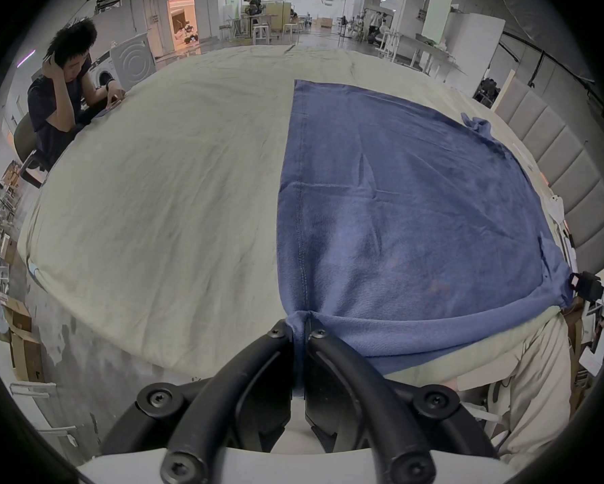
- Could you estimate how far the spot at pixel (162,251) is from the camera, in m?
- About 0.142m
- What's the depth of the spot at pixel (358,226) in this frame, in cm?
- About 16.3cm
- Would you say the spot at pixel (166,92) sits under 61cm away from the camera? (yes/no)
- Yes
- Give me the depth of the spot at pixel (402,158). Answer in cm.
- About 21.3cm
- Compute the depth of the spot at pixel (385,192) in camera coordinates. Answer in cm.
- About 18.4cm
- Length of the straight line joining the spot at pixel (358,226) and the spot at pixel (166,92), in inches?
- About 21.7in
